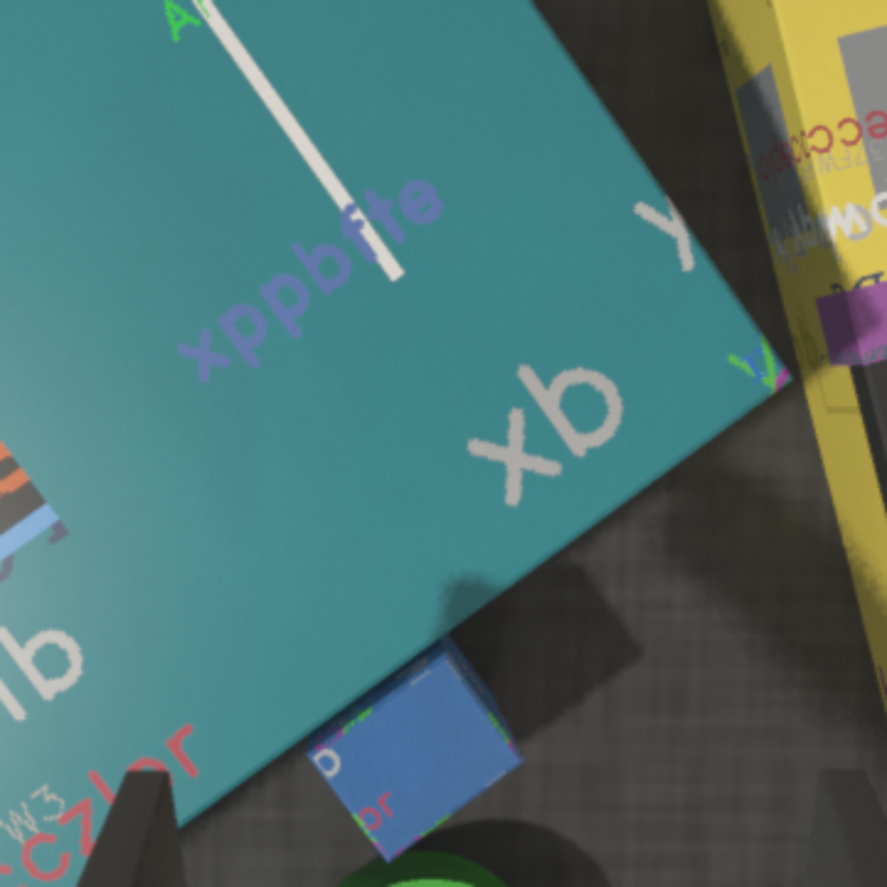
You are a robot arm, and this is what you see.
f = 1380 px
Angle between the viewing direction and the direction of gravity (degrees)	5°
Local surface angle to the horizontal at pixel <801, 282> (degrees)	90°
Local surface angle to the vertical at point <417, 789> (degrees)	90°
